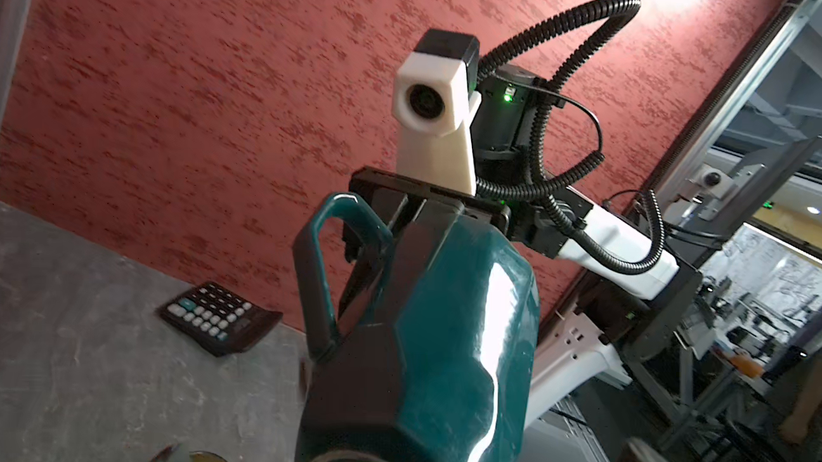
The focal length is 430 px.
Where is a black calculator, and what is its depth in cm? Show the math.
Location: (210, 313)
Opposite edges: (173, 300), (259, 339)
Size in the image = √((259 − 173)² + (339 − 300)²) = 94 px
Physical size ≈ 14.1 cm
Distance from the camera = focal length × physical size ÷ size in the image = 430 × 14.1 ÷ 94 = 64.5 cm
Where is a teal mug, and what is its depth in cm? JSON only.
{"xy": [413, 416], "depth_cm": 11.8}
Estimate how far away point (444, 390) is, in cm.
12.6
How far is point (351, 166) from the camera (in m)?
0.734
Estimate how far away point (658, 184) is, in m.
0.784
